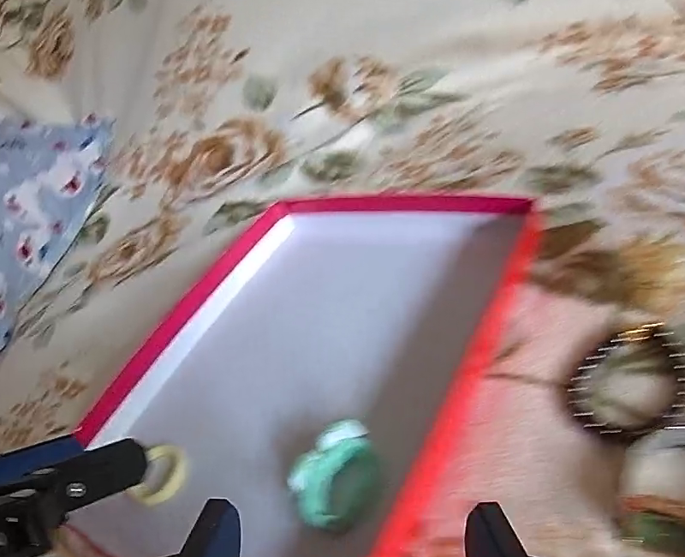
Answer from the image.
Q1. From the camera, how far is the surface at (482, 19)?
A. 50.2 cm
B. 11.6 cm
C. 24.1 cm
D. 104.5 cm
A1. A

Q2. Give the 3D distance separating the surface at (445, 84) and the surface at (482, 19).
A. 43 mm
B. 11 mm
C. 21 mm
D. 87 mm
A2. D

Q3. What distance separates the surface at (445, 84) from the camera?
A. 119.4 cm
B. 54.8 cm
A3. B

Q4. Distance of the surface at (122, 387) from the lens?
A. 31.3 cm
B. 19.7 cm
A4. A

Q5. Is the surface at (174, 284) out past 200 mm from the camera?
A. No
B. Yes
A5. B

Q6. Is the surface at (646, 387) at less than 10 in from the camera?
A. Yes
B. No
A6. A

